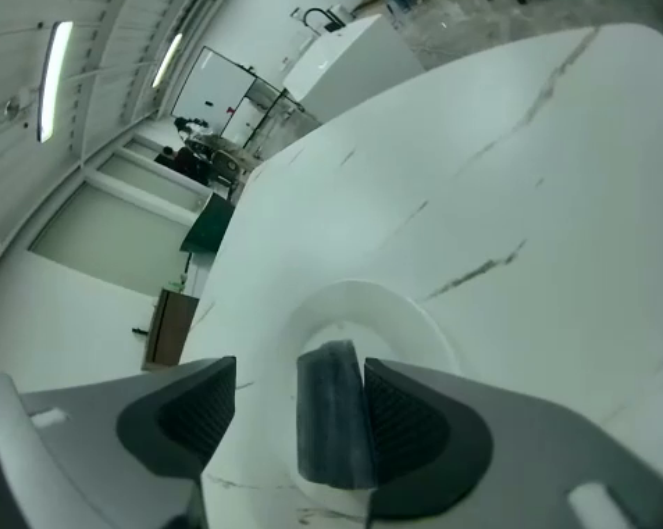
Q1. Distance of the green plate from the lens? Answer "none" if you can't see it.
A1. none

